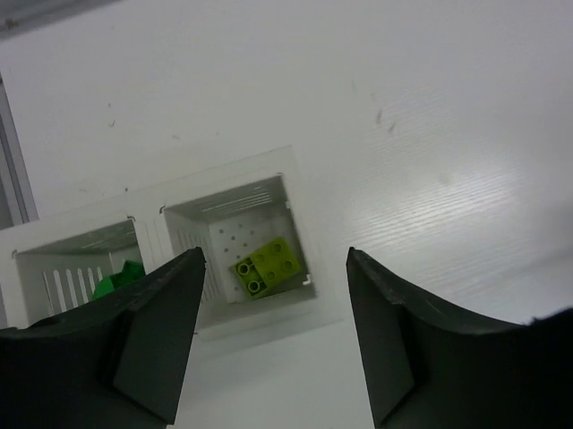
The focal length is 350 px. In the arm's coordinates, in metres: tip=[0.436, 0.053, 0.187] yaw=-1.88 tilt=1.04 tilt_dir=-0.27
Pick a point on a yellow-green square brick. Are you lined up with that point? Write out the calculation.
Yellow-green square brick: pixel (273, 263)
Going straight down, the gripper lands at: (291, 266)
Offset right in the image ≈ -0.015 m
Offset up in the image ≈ 0.002 m
Image right, in the arm's axes = (cos(yaw), sin(yaw)) = (cos(-1.88), sin(-1.88)) = (-0.304, -0.953)
Image up, in the arm's axes = (-sin(yaw), cos(yaw)) = (0.953, -0.304)
Move = offset right × image right + offset up × image up = -0.015 × (-0.304, -0.953) + 0.002 × (0.953, -0.304) = (0.006, 0.014) m
New position = tip + move = (0.436, 0.053) + (0.006, 0.014) = (0.442, 0.067) m
Distance to move = √(0.006² + 0.014²) = 0.015 m
Lined up (within 0.02 m)? 0.015 < 0.02, so yes
